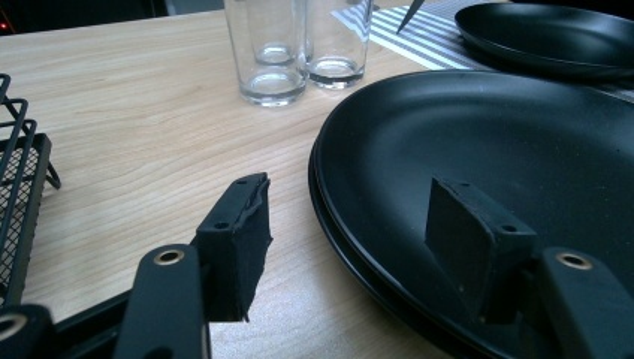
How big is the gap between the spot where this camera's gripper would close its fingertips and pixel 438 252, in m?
0.035

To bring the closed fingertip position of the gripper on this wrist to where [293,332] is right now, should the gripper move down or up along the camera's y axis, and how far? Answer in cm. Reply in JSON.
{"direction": "down", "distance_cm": 5.5}

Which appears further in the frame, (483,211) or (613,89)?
(613,89)

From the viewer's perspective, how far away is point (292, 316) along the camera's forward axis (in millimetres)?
137

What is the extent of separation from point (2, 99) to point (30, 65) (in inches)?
9.32

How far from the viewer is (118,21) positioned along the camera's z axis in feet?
4.593

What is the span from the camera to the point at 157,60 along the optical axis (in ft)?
1.099

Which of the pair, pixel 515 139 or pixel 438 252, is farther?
pixel 515 139

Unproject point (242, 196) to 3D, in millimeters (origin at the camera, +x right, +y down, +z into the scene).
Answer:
(-20, 4, 85)

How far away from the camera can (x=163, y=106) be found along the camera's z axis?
26.5 cm

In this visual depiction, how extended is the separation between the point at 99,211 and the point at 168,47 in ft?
0.835

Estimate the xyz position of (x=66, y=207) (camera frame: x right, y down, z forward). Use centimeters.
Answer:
(-14.1, 1.5, 18.0)

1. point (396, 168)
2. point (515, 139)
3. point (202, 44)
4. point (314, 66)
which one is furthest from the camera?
point (202, 44)

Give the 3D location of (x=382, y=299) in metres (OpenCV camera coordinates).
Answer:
(0.022, 0.041, 0.112)

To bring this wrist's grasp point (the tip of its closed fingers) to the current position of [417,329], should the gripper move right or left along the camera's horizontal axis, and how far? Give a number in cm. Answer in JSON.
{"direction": "right", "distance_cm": 2.2}

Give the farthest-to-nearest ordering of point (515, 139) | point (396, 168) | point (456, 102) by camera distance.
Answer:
point (456, 102)
point (515, 139)
point (396, 168)

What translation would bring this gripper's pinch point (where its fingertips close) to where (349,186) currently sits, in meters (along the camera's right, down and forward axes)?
(0.005, -0.005, 0.041)

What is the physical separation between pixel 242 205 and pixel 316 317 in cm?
7.9

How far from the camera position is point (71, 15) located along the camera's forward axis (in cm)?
141.6

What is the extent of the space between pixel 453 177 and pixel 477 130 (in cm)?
5.2

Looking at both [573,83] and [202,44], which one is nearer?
[573,83]

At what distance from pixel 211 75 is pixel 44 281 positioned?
0.221 meters

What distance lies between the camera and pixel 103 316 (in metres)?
0.060

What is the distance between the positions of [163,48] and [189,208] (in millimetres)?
260

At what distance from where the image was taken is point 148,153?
0.717 feet

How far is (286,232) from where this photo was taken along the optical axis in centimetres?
17.1

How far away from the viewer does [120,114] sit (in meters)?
0.254
